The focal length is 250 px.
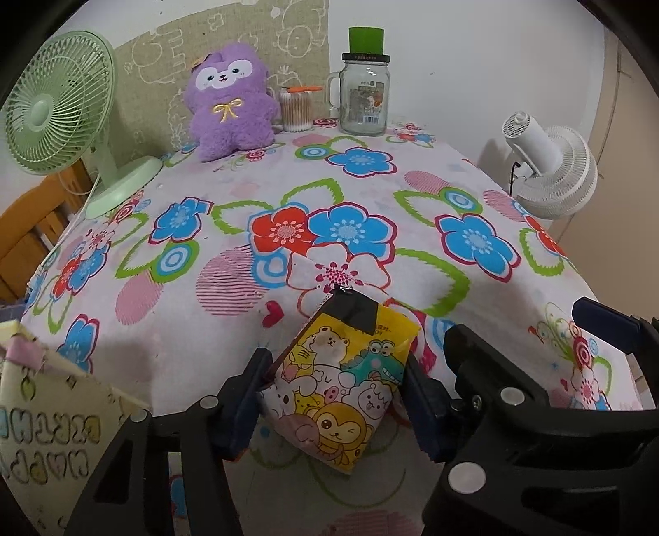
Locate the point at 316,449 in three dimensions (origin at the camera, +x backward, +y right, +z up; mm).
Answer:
(-79, -6, -59)

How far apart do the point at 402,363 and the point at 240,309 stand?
103mm

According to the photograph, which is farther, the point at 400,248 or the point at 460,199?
the point at 460,199

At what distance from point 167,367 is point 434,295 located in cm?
17.6

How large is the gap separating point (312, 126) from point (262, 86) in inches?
4.77

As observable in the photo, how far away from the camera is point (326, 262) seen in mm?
175

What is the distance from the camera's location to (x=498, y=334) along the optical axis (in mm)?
136

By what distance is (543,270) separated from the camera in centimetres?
17.0

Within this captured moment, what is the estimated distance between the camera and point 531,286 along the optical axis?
15.9 cm

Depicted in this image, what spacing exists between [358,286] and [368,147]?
9.71 inches

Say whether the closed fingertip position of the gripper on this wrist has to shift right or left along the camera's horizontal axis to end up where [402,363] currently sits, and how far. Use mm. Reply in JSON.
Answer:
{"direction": "right", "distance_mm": 29}

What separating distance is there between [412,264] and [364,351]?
0.304ft

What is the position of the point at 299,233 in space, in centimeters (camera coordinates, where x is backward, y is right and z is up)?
(-19.5, -2.5, 4.3)

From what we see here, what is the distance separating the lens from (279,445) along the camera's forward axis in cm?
10.4

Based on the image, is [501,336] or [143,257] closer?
[501,336]

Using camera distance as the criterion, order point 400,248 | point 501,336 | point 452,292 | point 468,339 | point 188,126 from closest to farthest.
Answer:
1. point 468,339
2. point 501,336
3. point 452,292
4. point 400,248
5. point 188,126

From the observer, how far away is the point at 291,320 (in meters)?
0.15

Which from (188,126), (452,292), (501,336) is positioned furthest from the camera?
(188,126)

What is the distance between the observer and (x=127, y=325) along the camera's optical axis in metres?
0.14

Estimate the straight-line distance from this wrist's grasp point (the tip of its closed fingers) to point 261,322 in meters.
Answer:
0.05

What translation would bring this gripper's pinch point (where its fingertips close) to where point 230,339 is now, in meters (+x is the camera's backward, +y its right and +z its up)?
(-0.009, -0.060, 0.004)

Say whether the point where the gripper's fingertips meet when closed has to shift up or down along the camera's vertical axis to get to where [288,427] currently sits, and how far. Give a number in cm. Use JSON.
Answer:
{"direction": "down", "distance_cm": 1.7}

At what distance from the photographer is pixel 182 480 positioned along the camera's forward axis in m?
0.09

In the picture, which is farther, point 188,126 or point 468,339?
point 188,126

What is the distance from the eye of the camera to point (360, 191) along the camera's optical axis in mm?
232

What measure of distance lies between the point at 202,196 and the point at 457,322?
273mm

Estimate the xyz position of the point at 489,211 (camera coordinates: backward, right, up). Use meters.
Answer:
(-0.220, 0.166, 0.081)
